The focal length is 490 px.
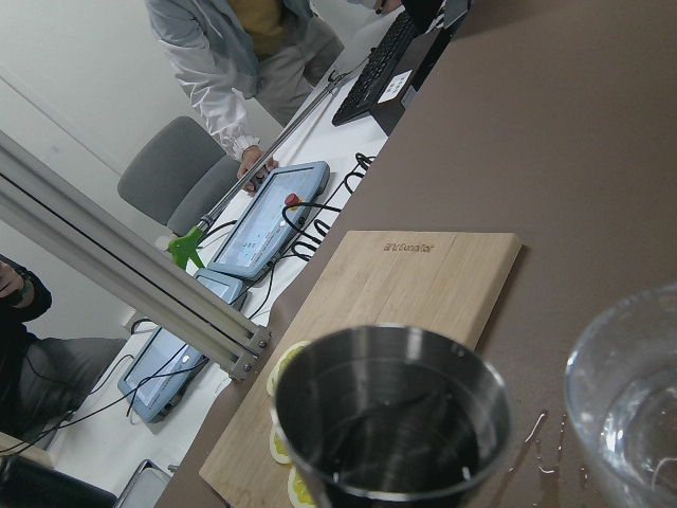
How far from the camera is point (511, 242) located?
0.441 metres

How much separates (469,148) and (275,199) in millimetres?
563

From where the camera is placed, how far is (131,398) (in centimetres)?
92.8

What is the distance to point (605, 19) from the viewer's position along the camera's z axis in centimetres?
59.1

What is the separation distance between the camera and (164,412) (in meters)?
0.860

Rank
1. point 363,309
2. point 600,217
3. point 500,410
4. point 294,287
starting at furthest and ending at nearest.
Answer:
point 294,287, point 363,309, point 600,217, point 500,410

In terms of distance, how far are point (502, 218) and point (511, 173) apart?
6.6 cm

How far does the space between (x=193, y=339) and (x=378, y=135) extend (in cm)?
61.7

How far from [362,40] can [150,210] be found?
43.22 inches

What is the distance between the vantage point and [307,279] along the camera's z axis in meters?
0.640

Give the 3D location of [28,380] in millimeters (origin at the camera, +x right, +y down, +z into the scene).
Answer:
(-789, 313, 1242)

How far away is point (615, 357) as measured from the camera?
0.157 meters

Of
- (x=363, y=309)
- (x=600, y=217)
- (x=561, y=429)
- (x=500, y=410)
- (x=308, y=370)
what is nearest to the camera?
(x=500, y=410)

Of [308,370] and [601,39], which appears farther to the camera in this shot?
[601,39]

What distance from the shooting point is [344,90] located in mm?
1313

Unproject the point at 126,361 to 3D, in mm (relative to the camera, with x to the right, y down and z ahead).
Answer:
(-486, 239, 1124)

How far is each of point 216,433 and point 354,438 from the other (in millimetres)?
396

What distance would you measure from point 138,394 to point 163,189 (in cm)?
127.6

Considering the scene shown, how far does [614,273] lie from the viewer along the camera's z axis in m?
0.378

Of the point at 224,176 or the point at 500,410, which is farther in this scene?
the point at 224,176

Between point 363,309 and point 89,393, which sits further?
point 89,393

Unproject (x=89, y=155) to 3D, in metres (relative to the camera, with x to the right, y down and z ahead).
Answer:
(-1.127, -0.460, 2.219)

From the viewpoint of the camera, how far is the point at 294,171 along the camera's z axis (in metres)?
1.100
